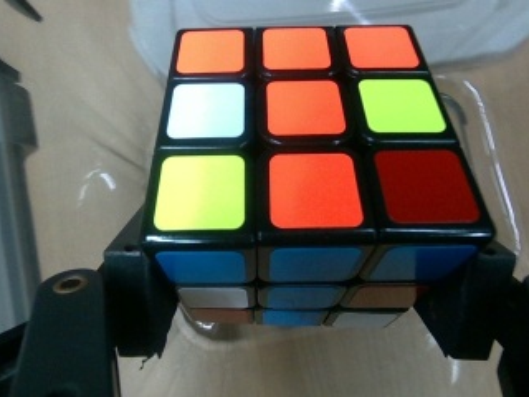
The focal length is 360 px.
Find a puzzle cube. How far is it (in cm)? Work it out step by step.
Pixel: (313, 166)
Endpoints: (151, 176), (471, 176)
Apparent size = 471 - 151 = 320 px
Physical size: about 6.4 cm
Depth = focal length * physical size / apparent size = 360 * 6.4 / 320 = 7.2 cm
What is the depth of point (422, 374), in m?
0.197
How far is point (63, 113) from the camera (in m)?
0.201
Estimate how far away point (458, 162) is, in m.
0.072
